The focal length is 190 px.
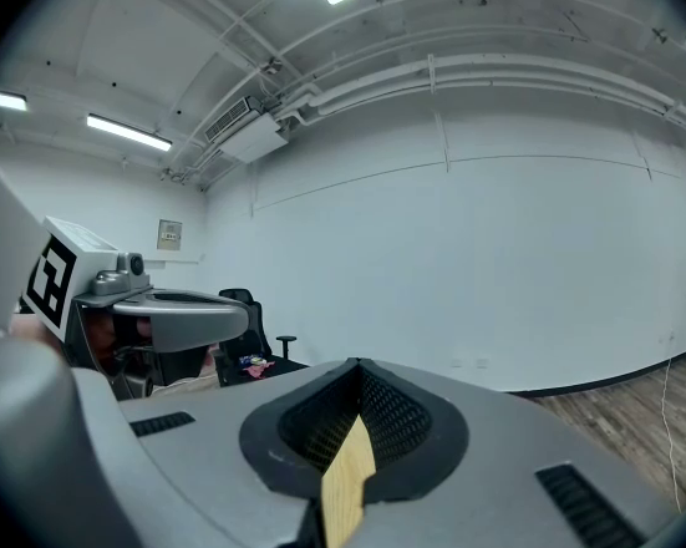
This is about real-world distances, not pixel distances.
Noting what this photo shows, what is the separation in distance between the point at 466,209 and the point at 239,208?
10.014ft

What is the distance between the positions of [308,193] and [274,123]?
2.884ft

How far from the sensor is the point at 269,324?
236.5cm

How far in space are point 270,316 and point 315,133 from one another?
239.9cm

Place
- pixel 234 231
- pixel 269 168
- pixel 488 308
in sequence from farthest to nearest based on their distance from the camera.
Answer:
pixel 234 231 → pixel 269 168 → pixel 488 308

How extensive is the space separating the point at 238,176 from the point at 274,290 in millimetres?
2163

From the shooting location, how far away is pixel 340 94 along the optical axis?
4.063ft

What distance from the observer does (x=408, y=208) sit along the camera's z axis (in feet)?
4.952

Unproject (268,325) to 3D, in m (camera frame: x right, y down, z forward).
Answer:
(-0.989, 0.681, 2.378)

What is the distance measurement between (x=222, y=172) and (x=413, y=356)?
410.1 centimetres

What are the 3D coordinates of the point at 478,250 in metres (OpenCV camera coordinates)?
(1.051, -0.176, 1.243)

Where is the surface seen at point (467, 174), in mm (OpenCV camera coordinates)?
(1026, -828, 1258)

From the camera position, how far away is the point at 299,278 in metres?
2.095

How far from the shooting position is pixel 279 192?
2287 mm

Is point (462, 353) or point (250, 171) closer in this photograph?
point (462, 353)

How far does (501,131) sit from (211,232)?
4.484 meters

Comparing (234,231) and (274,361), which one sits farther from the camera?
(234,231)

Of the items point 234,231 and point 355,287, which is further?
point 234,231

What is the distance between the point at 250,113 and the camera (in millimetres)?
1546

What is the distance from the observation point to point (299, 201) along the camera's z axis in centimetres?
211.4

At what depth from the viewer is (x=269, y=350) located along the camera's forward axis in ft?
5.331

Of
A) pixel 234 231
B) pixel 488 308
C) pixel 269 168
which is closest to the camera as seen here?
pixel 488 308

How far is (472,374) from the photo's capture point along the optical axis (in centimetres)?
125.2
